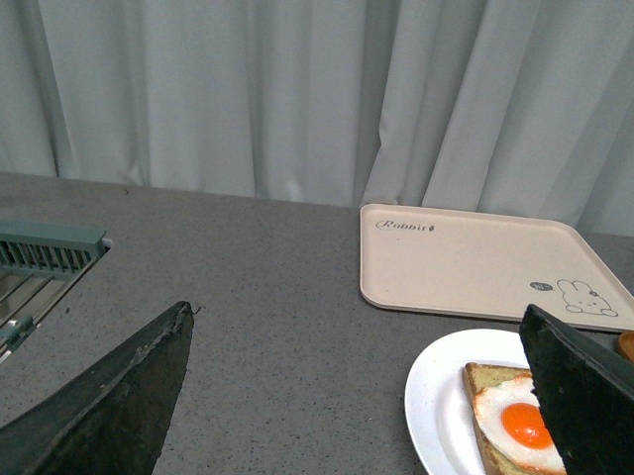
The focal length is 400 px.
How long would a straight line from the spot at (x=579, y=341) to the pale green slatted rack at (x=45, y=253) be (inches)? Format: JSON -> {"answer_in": 28.5}
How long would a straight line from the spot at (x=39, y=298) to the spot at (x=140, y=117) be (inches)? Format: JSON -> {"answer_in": 13.4}
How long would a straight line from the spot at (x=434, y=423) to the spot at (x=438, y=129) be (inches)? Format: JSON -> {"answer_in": 17.9}
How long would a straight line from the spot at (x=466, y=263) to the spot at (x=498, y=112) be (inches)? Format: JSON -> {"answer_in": 9.2}
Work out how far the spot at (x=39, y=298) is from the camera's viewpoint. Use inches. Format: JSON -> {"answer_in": 23.0}
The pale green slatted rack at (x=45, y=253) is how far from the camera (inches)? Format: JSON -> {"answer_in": 24.4}
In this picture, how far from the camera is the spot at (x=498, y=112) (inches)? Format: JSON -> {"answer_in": 23.4}
